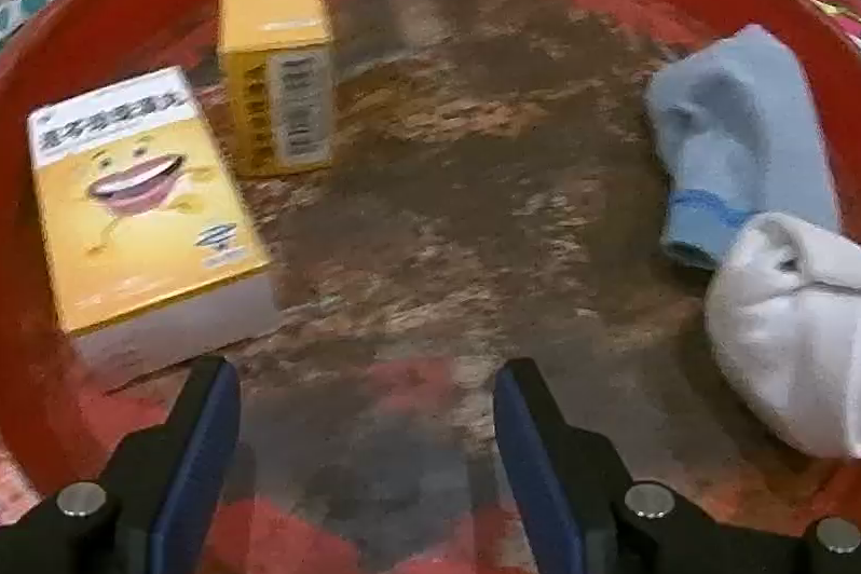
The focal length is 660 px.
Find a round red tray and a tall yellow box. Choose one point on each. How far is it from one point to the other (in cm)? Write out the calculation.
Round red tray: at (484, 215), depth: about 19.9 cm
Tall yellow box: at (275, 30), depth: about 17.9 cm
Difference across the image: about 8.0 cm
Depth difference = 19.9 - 17.9 = 2.0 cm
Total distance = sqrt(difference across the image^2 + depth difference^2) = sqrt(8.0^2 + 2.0^2) = 8.2 cm
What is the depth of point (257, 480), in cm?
14.4
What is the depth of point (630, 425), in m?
0.151
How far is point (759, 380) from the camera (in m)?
0.129
